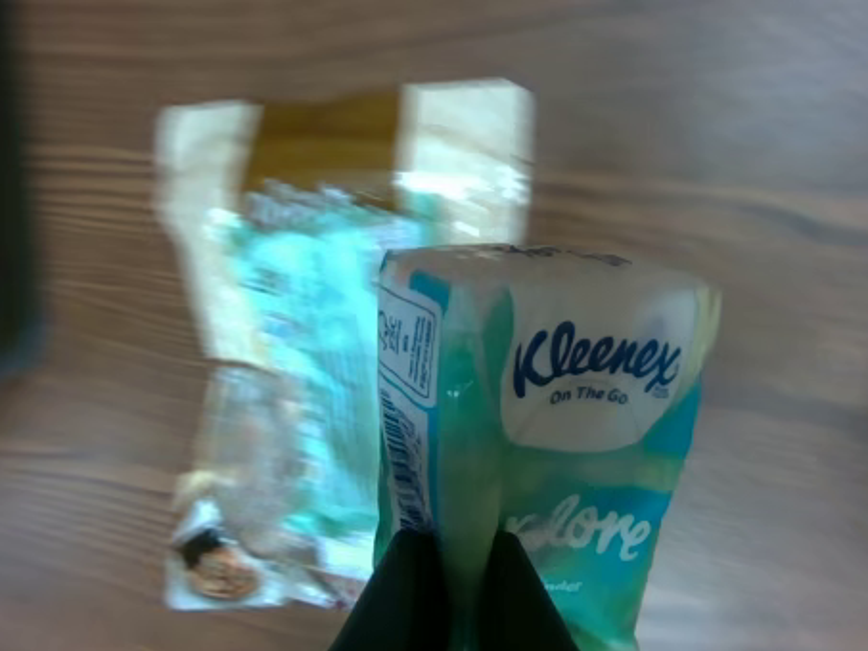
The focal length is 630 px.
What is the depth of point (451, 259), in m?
0.084
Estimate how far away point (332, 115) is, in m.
0.246
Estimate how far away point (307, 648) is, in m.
0.326
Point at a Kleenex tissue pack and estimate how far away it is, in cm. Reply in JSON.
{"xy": [548, 341], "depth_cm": 8.2}
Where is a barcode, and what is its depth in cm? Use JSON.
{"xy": [403, 443], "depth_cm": 8.8}
